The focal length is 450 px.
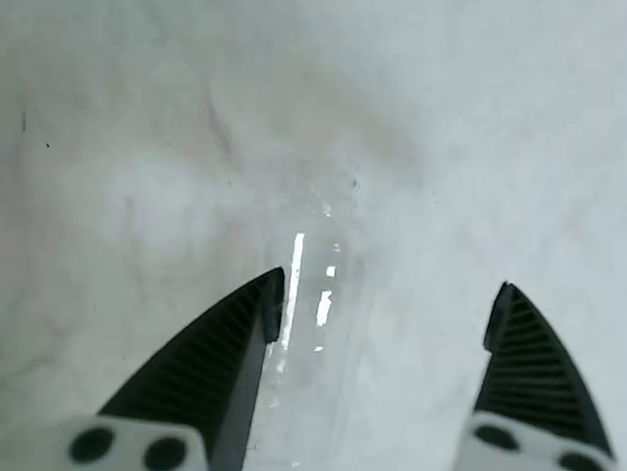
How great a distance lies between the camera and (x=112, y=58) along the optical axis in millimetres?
137

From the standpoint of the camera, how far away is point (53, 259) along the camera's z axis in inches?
6.52

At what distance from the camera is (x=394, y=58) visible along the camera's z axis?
0.135 meters

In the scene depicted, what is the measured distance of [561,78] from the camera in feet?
0.449

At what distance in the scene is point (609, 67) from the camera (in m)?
0.135

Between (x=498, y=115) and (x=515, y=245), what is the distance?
0.046 m

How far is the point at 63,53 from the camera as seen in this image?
5.38 inches

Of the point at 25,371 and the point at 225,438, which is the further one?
the point at 25,371

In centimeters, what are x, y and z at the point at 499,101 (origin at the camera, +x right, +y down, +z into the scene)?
(5.6, -4.1, 14.0)

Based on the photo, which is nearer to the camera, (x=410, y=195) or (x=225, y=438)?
(x=225, y=438)

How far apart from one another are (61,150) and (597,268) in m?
0.188

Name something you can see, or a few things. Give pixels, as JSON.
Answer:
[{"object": "clear bottle", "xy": [308, 288]}]

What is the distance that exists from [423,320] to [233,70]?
0.111 meters

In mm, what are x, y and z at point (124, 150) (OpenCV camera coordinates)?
(-62, -28, 148)

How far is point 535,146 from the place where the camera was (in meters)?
0.145

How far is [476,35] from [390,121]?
3.3cm

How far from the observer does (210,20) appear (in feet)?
0.433
